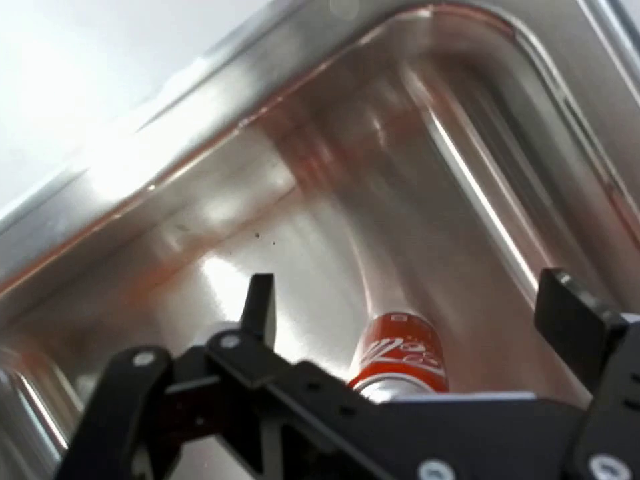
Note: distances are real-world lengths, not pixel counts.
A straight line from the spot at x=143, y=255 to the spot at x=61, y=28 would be 0.116 m long.
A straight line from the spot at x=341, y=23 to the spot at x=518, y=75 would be 0.075 m long.
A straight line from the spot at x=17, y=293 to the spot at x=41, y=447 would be 0.099 m long.
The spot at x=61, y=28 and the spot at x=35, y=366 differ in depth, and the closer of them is the spot at x=61, y=28.
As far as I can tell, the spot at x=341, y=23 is 0.202 m from the camera.
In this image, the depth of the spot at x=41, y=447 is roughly 0.283 m.
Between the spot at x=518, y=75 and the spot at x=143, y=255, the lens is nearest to the spot at x=518, y=75.
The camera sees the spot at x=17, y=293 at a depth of 0.250 m.
